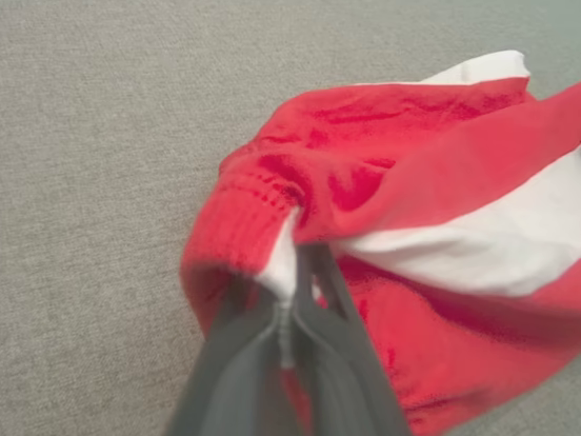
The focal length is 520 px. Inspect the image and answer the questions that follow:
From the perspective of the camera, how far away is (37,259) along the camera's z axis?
0.176 m

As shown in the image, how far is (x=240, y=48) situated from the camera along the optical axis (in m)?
0.286

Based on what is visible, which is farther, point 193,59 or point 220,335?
point 193,59

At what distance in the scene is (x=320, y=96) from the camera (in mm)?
220

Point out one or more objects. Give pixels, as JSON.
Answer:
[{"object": "garment", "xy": [463, 223]}]

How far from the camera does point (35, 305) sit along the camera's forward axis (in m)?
0.166

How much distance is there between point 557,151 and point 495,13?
0.760 feet

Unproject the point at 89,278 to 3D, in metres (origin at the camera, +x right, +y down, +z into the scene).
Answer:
(-0.068, 0.020, 0.176)

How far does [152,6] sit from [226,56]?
59 millimetres

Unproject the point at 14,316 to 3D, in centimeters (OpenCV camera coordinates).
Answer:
(-8.7, 3.1, 16.2)

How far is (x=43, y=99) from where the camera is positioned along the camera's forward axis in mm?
223

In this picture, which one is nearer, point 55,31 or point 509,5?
point 55,31

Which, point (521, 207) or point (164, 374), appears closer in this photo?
point (164, 374)

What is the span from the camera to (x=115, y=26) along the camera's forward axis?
27.1 centimetres

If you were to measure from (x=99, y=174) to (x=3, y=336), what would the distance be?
0.234 feet

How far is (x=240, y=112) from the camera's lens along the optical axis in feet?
0.820

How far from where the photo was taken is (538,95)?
34.1cm
